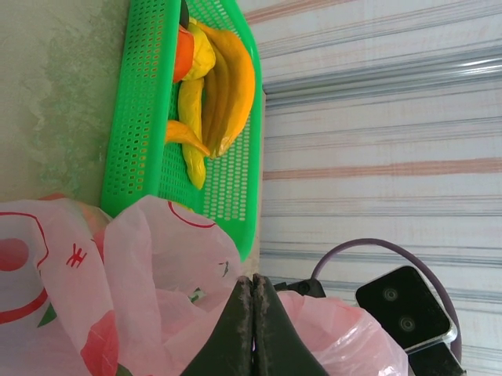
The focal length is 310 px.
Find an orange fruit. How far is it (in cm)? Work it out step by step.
Pixel: (183, 53)
Edge pixels: (182, 77), (187, 31)
Span in pixels = sqrt((187 - 182)^2 + (77 - 31)^2) = 46 px
Actual span: about 5.3 cm
Distance from the camera = focal length * actual span / span in pixels = 310 * 5.3 / 46 = 35.7 cm
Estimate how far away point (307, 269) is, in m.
0.809
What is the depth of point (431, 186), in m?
0.750
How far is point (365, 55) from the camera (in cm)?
77.1
